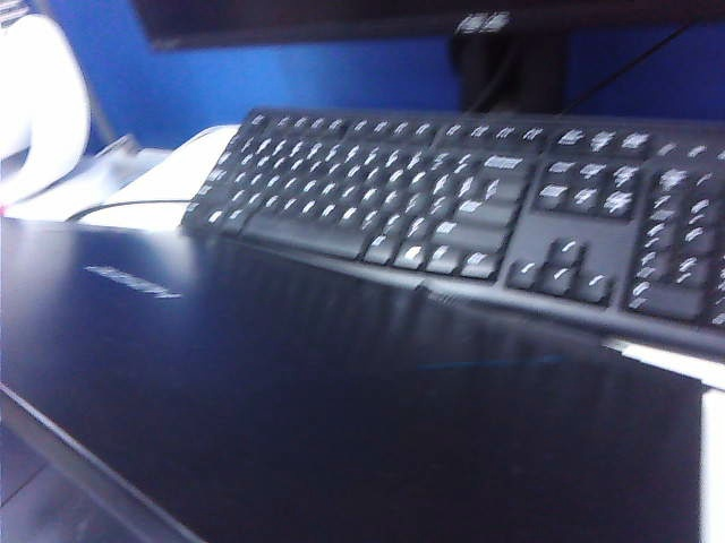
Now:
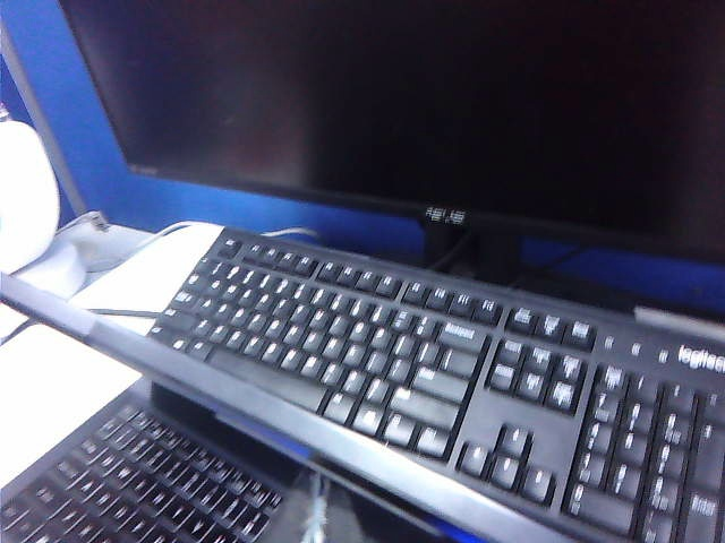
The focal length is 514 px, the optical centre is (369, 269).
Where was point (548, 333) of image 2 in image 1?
[598, 149]
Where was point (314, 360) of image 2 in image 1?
[351, 212]
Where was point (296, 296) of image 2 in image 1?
[330, 157]
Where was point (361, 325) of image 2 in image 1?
[398, 173]
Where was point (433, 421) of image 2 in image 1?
[477, 247]
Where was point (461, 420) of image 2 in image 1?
[507, 241]
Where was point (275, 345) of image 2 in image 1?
[311, 204]
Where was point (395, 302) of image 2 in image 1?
[432, 147]
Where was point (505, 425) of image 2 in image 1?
[555, 240]
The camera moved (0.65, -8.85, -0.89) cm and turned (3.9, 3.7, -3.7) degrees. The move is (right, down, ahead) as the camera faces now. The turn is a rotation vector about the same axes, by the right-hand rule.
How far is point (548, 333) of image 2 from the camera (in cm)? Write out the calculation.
Match in image 1: (598, 149)
Lens distortion: small
Without the rotation = (598, 149) rotated by (-3.9, -3.7, 3.7) degrees = (563, 201)
Parallax in y = 201 − 333 = -132 px
Pixels from centre = 201 − 269 = -68 px
Depth = (focal length × move down − pixels from centre × move ahead) ÷ parallax = (514 × (-8.85) − (-68) × (-0.89)) ÷ (-132) = (-4548.9 − 60.52) ÷ (-132) = -4609.42 ÷ (-132) = 34.9 cm
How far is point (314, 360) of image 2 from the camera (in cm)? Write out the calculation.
Match in image 1: (351, 212)
Lens distortion: small
Without the rotation = (351, 212) rotated by (-3.9, -3.7, 3.7) degrees = (320, 245)
Parallax in y = 245 − 360 = -115 px
Pixels from centre = 245 − 269 = -24 px
Depth = (focal length × move down − pixels from centre × move ahead) ÷ parallax = (514 × (-8.85) − (-24) × (-0.89)) ÷ (-115) = (-4548.9 − 21.36) ÷ (-115) = -4570.26 ÷ (-115) = 39.7 cm
